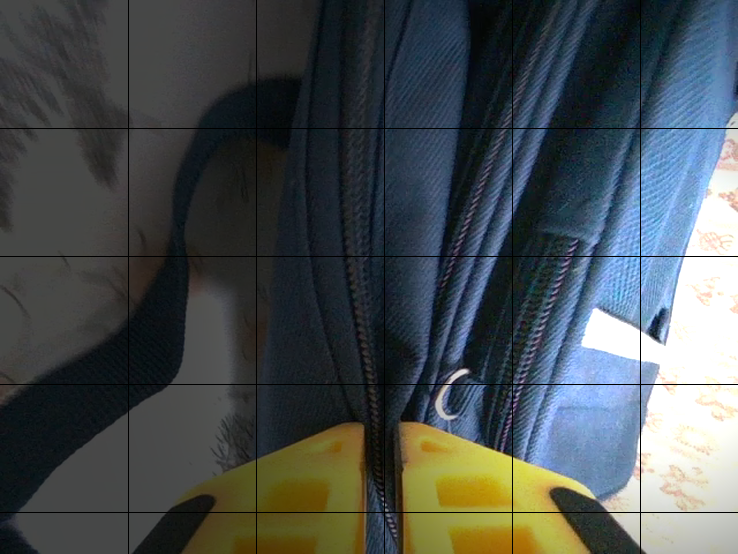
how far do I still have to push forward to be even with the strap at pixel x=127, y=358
around 1.7 centimetres
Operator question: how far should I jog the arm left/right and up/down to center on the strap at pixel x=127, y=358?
left by 6.0 centimetres, up by 0.9 centimetres
